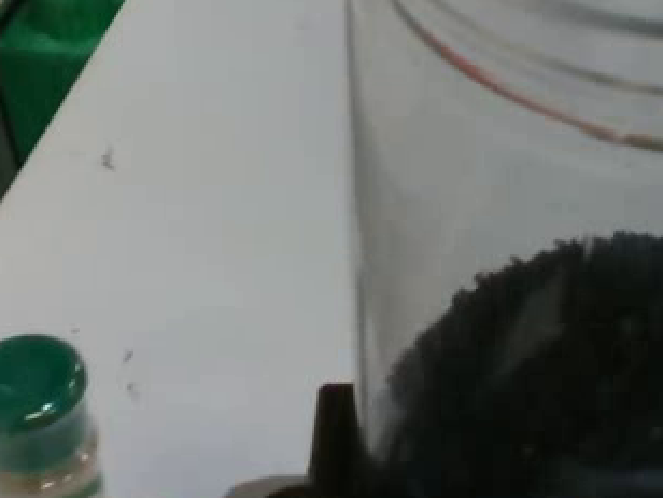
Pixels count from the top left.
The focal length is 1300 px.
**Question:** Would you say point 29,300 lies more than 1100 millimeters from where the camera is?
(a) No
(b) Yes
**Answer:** a

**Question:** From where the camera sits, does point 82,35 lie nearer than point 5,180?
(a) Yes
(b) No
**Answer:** a

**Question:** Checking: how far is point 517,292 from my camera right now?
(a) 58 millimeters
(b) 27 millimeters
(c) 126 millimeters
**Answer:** c

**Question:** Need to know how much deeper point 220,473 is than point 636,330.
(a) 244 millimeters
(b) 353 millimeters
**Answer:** b

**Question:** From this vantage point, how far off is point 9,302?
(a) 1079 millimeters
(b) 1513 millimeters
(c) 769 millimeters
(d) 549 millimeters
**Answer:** d

